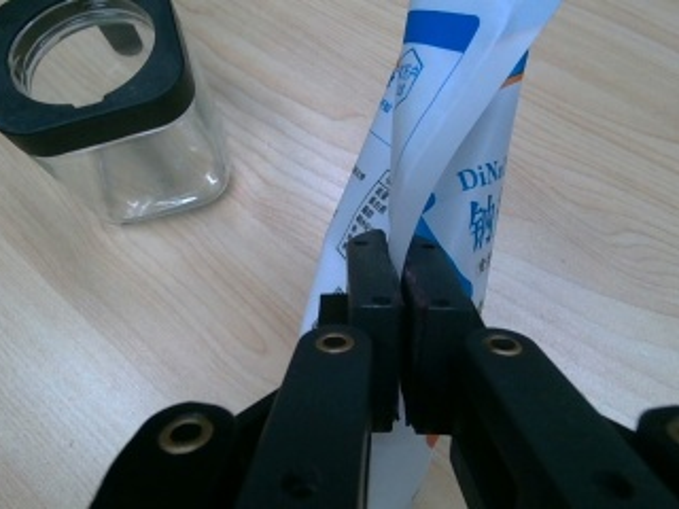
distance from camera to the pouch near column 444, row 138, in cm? 9.2 centimeters.
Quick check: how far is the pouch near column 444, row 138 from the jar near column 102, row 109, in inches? 5.2 inches.
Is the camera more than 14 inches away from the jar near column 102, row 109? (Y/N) N.
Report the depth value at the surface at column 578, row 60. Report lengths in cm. 26.6 centimeters.
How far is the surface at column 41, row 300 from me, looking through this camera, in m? 0.227 meters.
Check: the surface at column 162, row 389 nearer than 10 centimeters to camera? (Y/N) N.
